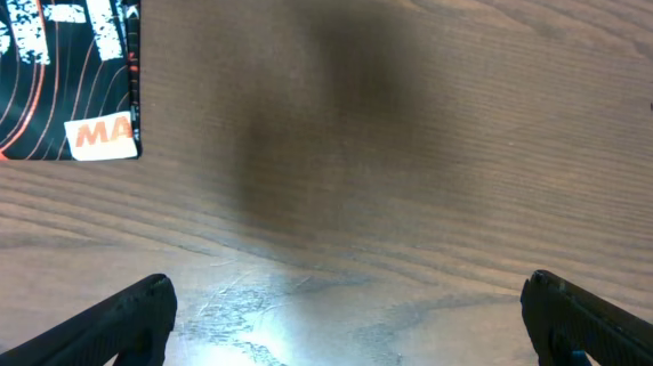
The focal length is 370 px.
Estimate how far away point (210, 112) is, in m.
0.23
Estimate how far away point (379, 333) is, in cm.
22.0
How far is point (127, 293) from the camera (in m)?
0.08
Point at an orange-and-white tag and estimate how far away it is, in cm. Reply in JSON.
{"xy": [99, 136], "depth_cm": 20.3}
